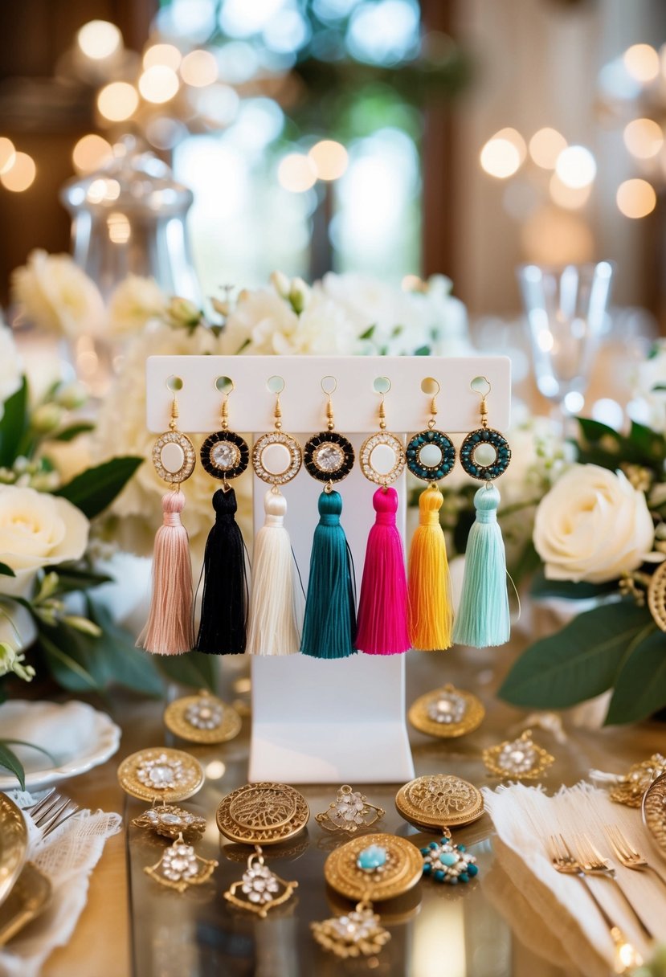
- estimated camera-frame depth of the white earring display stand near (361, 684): 0.456 m
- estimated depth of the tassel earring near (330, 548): 0.423 m
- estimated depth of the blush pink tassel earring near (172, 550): 0.428 m
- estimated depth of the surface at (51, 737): 0.452 m
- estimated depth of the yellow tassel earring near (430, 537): 0.426 m
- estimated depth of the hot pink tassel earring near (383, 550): 0.423 m
